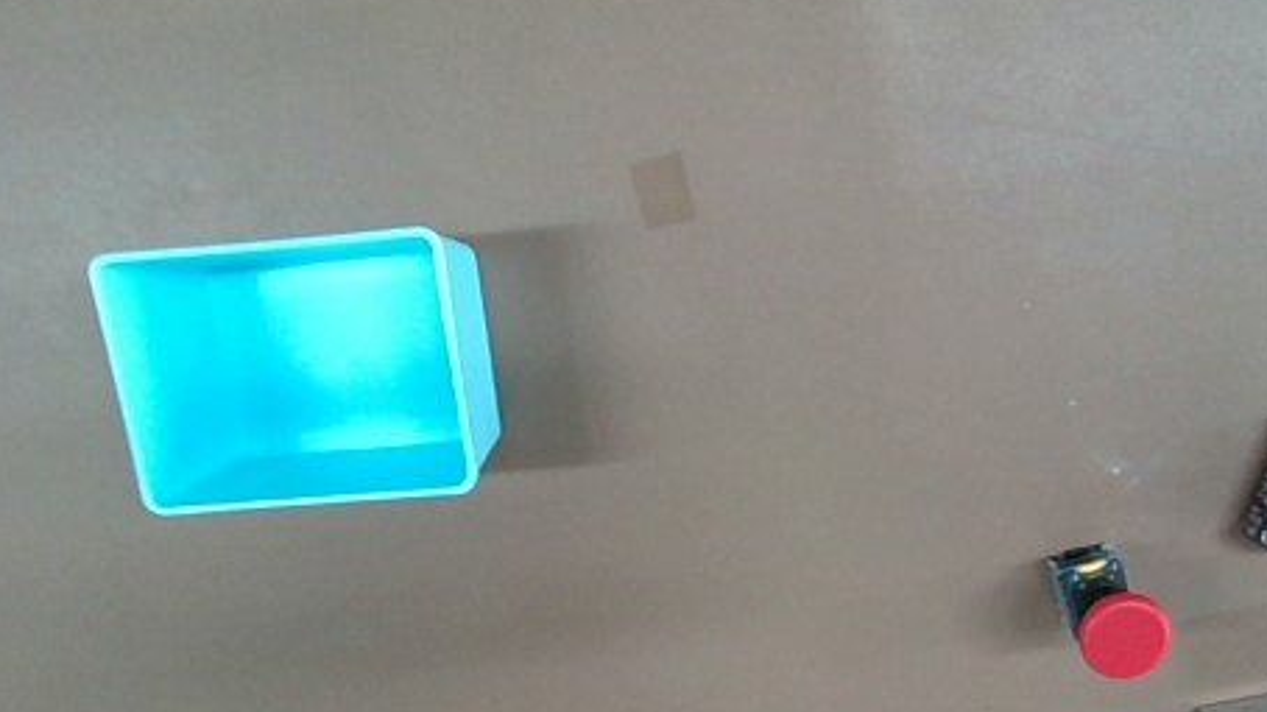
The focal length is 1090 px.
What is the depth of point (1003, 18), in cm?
46.0
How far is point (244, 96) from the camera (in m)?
0.47
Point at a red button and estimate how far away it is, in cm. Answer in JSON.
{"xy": [1123, 635], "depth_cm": 45.3}
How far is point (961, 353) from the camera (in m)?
0.50
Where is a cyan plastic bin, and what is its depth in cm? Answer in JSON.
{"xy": [297, 369], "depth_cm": 50.6}
